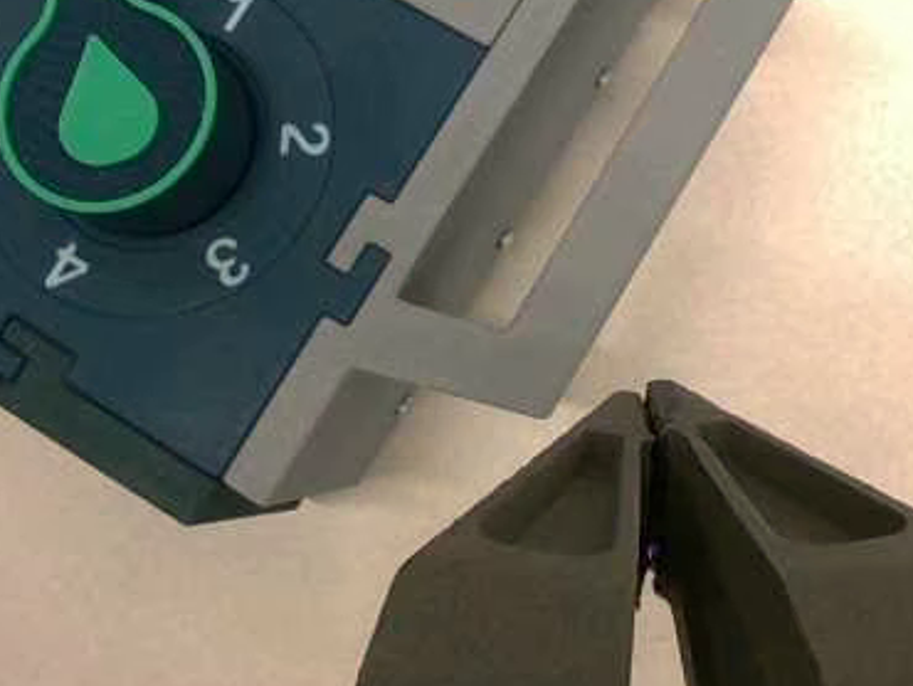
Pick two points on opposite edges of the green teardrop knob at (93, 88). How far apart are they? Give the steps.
Actual size: about 4.1 cm
Opposite edges: (6, 164), (178, 16)
Apparent size = sqrt((178 - 6)^2 + (164 - 16)^2) = 227 px
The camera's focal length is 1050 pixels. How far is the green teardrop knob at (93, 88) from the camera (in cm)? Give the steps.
Distance = focal length * actual size / apparent size = 1050 * 4.1 / 227 = 19.0 cm
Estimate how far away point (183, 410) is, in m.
0.201
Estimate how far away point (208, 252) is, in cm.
20.6
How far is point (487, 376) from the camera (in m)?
0.201
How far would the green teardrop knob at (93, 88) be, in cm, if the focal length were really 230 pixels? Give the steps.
Distance = focal length * actual size / apparent size = 230 * 4.1 / 227 = 4.2 cm
